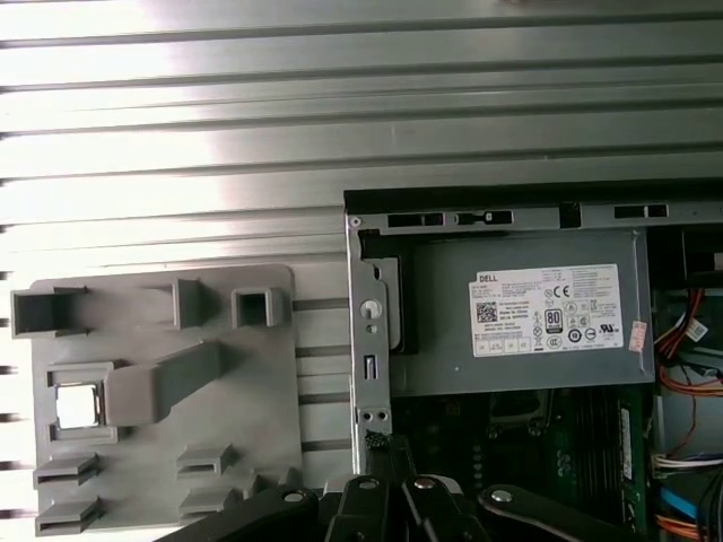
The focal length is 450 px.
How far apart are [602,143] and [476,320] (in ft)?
0.87

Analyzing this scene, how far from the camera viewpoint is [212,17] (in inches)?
15.20

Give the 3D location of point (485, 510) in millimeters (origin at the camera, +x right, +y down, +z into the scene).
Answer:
(28, 54, 101)

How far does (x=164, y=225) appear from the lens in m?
0.38

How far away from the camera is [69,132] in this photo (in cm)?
38.1

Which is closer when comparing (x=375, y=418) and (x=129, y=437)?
(x=375, y=418)

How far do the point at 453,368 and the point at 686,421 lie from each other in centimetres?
27.3

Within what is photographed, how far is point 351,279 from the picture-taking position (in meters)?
0.21

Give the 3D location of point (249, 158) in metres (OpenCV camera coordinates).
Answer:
(-0.097, -0.101, 0.383)

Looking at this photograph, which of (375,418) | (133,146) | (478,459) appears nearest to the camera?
(375,418)

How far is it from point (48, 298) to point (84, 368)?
0.07 meters

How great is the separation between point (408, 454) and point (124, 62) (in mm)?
407

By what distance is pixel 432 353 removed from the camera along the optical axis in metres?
0.22

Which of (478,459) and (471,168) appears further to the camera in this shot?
(471,168)

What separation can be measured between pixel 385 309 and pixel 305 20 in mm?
305

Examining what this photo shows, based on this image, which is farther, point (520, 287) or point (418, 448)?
point (418, 448)

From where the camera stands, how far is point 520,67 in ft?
1.28

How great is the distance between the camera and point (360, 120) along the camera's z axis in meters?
0.39

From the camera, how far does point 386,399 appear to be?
0.679ft

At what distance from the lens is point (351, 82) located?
15.23 inches

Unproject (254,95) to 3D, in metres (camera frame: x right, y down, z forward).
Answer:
(-0.093, -0.157, 0.385)

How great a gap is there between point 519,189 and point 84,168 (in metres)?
0.36

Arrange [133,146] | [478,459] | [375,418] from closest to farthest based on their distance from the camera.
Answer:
[375,418] → [478,459] → [133,146]
